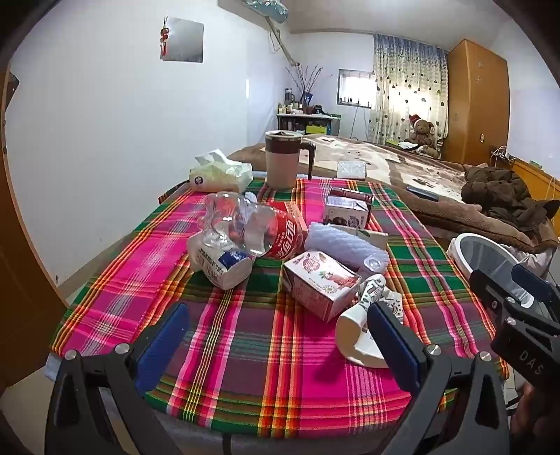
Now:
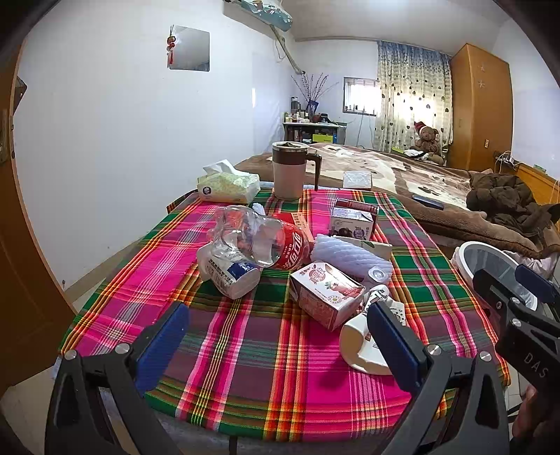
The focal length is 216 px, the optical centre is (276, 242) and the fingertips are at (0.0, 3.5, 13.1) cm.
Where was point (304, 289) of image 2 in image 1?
[298, 279]
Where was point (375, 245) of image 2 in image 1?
[370, 234]
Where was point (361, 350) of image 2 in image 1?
[357, 342]
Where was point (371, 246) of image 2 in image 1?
[366, 235]
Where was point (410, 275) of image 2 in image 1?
[406, 266]
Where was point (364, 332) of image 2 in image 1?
[361, 323]
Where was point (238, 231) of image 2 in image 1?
[229, 219]
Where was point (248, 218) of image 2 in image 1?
[239, 206]
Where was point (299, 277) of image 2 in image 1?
[292, 266]
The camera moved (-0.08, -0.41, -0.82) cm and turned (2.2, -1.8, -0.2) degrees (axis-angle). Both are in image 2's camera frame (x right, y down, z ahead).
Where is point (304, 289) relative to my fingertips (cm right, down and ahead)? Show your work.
Match in image 1: (298, 279)
Lens distortion: small
With the camera's turn undone = (298, 279) rotated by (-2.2, 1.8, 0.2) degrees = (305, 288)
Shift in x = 305 - 304 = 1 px, too small to triangulate
Estimated depth ≈ 22.0 cm
Right of the camera = (x - centre x) · depth / focal length = (304 - 276) · 22.0 / 216 = 2.9 cm
Down from the camera = (y - centre y) · depth / focal length = (289 - 242) · 22.0 / 216 = 4.8 cm
From the fingertips = (right, down, depth) - fingertips = (2.9, 4.8, 22.0) - (0.0, 3.5, 13.1) = (2.9, 1.3, 8.9) cm
Between the fingers? no
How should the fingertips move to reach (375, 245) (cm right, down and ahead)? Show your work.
Match in image 1: (370, 234)
Lens distortion: small
With the camera's turn undone = (370, 234) rotated by (-2.2, 1.8, 0.2) degrees = (378, 243)
Shift in x = 378 - 375 = 3 px, too small to triangulate
Estimated depth ≈ 26.9 cm
Right of the camera ≈ 13.3 cm
Down from the camera ≈ 0.4 cm
From the fingertips = (right, down, depth) - fingertips = (13.3, 0.4, 26.9) - (0.0, 3.5, 13.1) = (13.3, -3.1, 13.8) cm
Between the fingers? no
